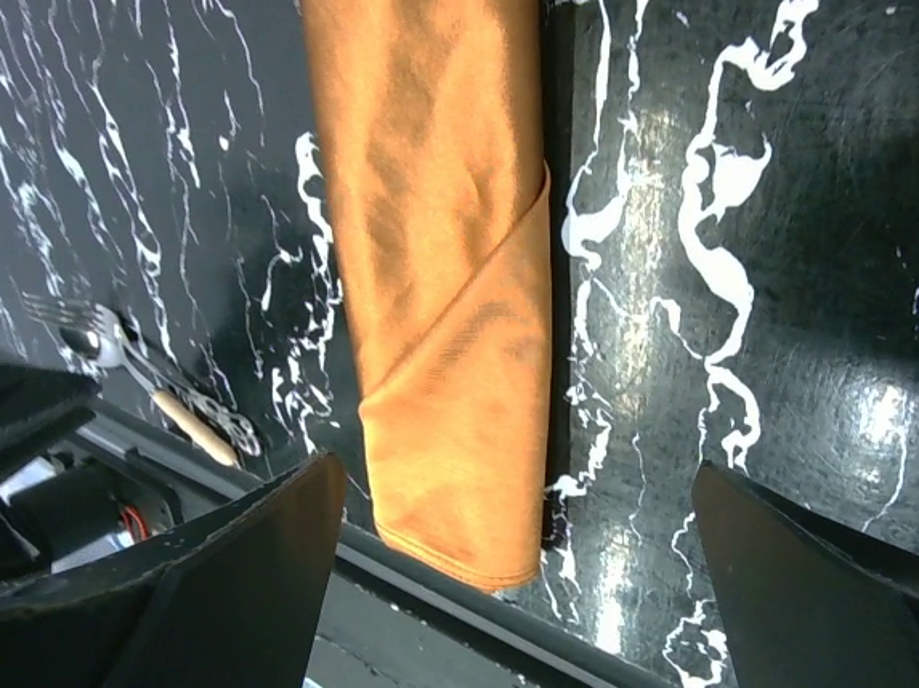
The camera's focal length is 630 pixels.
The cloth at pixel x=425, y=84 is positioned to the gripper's left.
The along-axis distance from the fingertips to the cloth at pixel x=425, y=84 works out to 12 centimetres.
